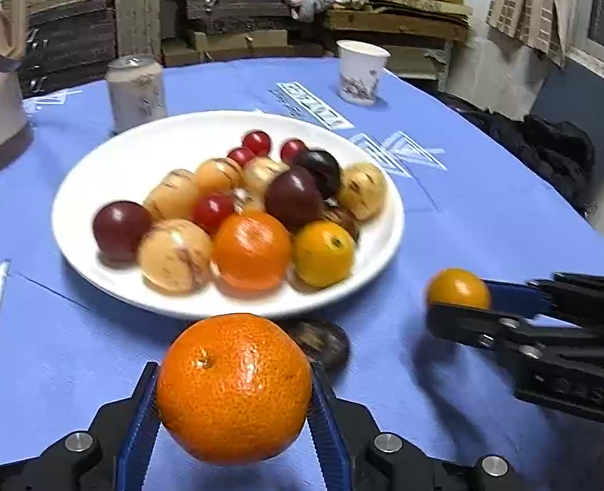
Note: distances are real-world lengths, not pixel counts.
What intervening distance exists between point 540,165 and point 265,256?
1.110 metres

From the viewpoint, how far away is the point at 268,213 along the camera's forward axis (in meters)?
0.227

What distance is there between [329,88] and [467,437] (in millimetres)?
516

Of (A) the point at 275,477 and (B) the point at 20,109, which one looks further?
(B) the point at 20,109

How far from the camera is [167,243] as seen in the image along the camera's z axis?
0.646ft

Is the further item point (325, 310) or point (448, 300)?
point (325, 310)

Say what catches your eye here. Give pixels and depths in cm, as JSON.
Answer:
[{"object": "orange tangerine", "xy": [234, 389], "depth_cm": 8.9}, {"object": "white plate", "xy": [87, 180], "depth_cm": 26.2}, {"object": "can", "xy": [136, 92], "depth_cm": 34.5}, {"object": "paper cup", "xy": [361, 71], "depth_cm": 48.1}]

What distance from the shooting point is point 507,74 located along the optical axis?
135.9 centimetres

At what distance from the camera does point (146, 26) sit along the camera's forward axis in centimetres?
110.1

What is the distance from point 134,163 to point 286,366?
0.272m

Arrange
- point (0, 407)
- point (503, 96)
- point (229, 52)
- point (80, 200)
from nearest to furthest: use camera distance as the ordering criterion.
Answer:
point (0, 407), point (80, 200), point (229, 52), point (503, 96)

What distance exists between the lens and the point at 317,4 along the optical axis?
3.776 feet

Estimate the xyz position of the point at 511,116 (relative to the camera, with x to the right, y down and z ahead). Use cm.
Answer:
(96.3, -58.7, 142.3)

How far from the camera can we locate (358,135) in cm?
42.9

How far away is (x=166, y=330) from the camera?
0.666ft

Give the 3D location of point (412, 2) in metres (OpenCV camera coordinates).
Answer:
(0.492, -0.982, 1.241)

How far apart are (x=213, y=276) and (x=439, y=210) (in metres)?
0.218

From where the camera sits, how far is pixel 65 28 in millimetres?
953
